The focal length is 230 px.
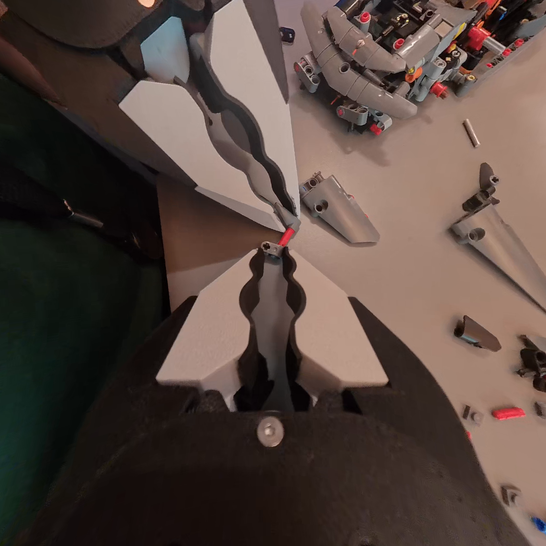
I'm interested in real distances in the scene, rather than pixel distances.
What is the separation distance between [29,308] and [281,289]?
11.5cm

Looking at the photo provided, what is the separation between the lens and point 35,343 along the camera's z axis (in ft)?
0.260

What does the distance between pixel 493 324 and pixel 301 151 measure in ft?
0.569

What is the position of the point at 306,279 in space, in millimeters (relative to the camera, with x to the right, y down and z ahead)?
(15, 3, 104)

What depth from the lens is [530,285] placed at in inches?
5.67

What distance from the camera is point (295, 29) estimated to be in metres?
0.205

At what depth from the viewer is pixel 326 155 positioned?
0.174 m

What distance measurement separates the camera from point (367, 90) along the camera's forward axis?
0.154 m

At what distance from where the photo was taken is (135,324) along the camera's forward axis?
0.402 feet

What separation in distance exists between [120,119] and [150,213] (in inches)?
3.07

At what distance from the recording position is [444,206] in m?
0.163

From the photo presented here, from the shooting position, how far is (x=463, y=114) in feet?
0.597

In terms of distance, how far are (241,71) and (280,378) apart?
0.514 feet

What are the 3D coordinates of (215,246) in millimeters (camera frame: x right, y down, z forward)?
(-39, -18, 157)

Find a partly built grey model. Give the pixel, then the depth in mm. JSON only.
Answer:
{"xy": [369, 68], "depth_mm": 149}

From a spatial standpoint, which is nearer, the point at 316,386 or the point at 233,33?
the point at 316,386

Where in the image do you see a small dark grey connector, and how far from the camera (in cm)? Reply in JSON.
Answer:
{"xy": [271, 248], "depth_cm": 15.0}

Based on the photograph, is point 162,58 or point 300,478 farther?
point 162,58
